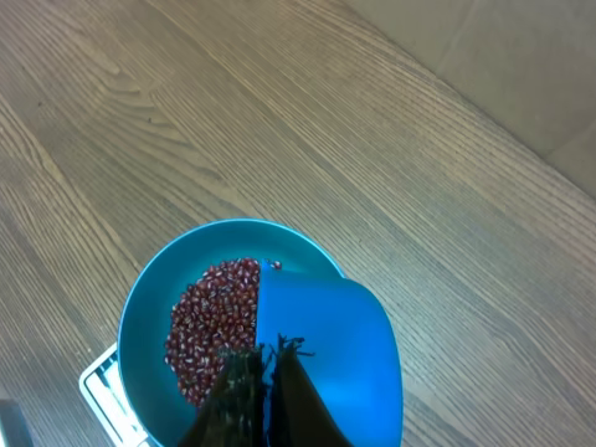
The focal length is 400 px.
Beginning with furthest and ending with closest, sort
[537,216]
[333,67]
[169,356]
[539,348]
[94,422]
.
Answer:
[333,67] > [537,216] > [539,348] > [94,422] > [169,356]

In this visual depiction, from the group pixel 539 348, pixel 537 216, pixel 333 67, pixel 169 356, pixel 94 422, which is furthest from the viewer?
pixel 333 67

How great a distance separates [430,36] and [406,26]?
0.102 ft

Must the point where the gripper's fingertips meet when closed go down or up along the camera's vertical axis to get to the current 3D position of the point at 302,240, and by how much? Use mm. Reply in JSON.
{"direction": "up", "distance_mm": 22}

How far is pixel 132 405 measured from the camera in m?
0.255

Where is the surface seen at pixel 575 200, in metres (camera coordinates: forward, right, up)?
(0.413, 0.274, 0.023)

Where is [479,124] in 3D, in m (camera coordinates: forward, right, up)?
(0.438, 0.193, 0.105)

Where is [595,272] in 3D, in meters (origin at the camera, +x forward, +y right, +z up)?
(0.391, 0.277, -0.046)

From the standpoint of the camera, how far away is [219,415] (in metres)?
0.062

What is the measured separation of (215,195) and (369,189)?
158mm

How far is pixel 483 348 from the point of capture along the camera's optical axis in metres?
0.369

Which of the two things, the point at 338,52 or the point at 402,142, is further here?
the point at 338,52

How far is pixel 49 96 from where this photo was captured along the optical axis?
446mm

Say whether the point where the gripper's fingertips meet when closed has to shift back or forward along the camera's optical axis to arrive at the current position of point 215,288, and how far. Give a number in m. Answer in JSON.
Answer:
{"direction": "forward", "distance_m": 0.235}

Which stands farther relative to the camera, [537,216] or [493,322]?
[537,216]

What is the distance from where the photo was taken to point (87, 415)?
347mm

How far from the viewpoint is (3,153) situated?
0.423 metres

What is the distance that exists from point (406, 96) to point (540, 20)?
14.0 centimetres

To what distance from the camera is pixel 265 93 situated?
1.471 ft

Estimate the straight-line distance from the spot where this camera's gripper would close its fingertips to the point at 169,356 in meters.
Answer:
0.250

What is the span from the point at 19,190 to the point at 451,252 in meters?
0.449

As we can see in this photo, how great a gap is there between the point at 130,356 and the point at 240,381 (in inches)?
9.40

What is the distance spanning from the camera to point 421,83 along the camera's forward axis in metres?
0.454

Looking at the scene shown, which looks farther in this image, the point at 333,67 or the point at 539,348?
the point at 333,67

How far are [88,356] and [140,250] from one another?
0.109 m

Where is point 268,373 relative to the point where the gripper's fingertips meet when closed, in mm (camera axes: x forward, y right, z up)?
(-17, 0, 5)

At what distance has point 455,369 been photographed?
363 millimetres
